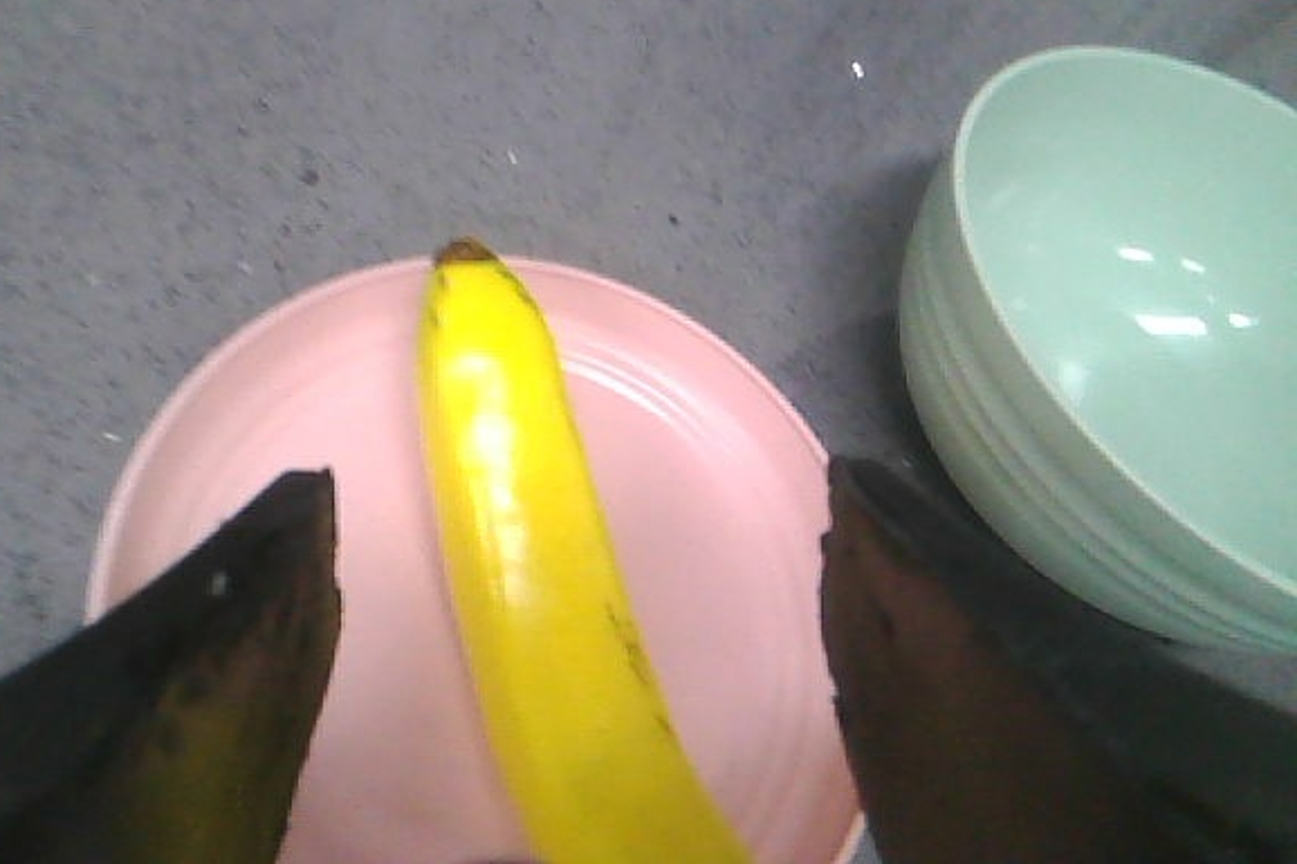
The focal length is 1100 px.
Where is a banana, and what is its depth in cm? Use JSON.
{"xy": [537, 573], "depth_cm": 23.2}
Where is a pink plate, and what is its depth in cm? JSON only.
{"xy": [725, 463], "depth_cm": 32.2}
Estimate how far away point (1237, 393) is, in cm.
38.8
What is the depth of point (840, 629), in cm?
10.9
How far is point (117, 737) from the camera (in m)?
0.063
